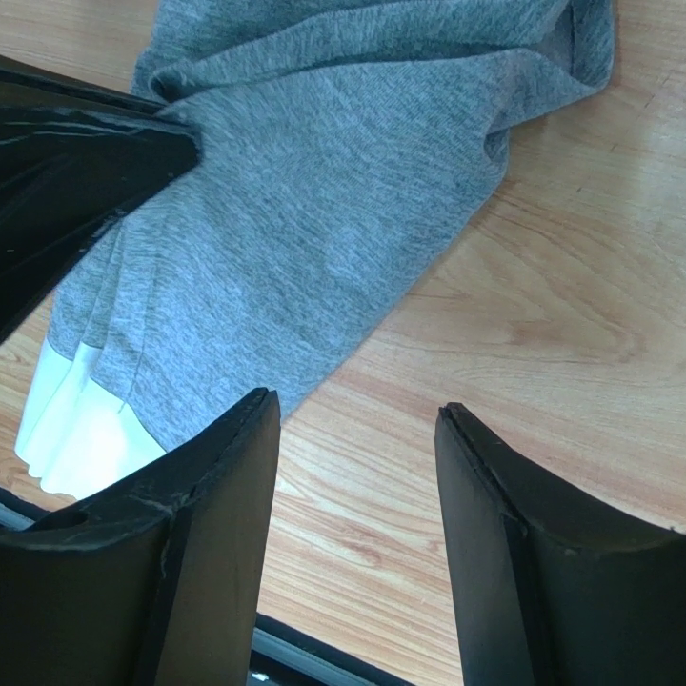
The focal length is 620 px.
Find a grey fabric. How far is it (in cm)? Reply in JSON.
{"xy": [299, 214], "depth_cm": 16.1}
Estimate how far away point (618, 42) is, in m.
0.13
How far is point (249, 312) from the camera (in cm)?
18.3
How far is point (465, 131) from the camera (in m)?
0.14
